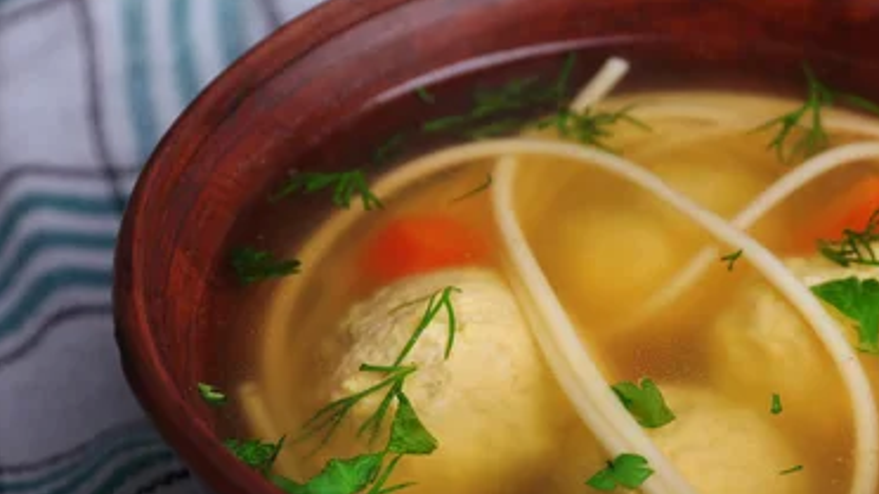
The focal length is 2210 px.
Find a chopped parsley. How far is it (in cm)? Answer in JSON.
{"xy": [334, 481], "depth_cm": 29.6}
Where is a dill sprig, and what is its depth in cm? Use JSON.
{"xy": [386, 379], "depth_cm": 30.8}
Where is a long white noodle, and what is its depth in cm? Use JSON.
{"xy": [764, 268], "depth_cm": 32.6}
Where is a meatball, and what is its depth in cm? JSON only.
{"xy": [712, 469], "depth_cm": 30.2}
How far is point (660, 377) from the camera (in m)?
0.32
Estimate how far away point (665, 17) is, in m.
0.37
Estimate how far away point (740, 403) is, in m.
0.32
